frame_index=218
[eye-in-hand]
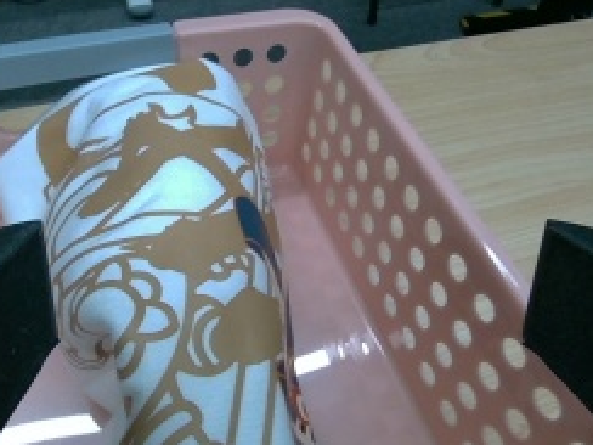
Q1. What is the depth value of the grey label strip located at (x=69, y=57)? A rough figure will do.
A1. The camera is 20 cm from the grey label strip located at (x=69, y=57).

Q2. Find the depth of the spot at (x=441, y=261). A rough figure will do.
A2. Roughly 18 cm.

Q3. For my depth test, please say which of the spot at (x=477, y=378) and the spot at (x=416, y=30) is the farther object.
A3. The spot at (x=416, y=30) sits farther back.

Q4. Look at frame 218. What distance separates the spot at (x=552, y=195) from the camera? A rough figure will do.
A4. Maybe 30 cm.

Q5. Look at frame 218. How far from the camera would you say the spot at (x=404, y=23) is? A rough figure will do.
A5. It's 155 cm away.

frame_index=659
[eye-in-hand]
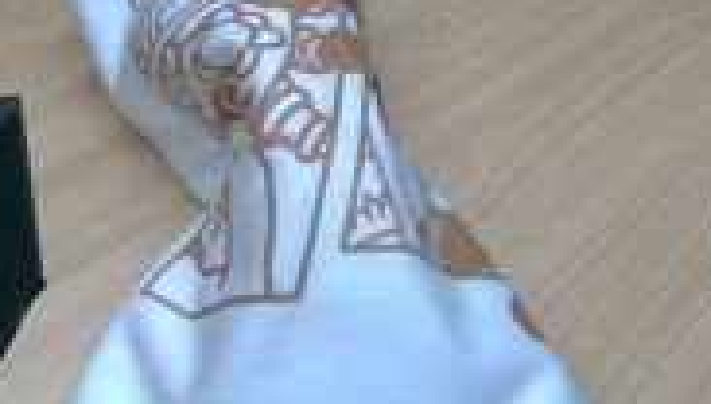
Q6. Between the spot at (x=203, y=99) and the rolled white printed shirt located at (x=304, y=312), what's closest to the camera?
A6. The rolled white printed shirt located at (x=304, y=312) is nearer the lens.

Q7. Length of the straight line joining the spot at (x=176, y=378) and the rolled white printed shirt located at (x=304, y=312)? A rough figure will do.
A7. 4 cm or so.

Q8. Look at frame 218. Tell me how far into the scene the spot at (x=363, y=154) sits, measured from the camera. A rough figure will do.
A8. Maybe 21 cm.

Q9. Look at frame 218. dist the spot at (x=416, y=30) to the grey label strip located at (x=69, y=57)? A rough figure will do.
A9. About 147 cm apart.

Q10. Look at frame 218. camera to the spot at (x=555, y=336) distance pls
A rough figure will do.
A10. The depth is 9 cm.

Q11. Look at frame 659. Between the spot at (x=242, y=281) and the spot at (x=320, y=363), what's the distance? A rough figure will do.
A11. About 3 cm.

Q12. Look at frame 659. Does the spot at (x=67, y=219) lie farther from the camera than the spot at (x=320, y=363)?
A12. Yes

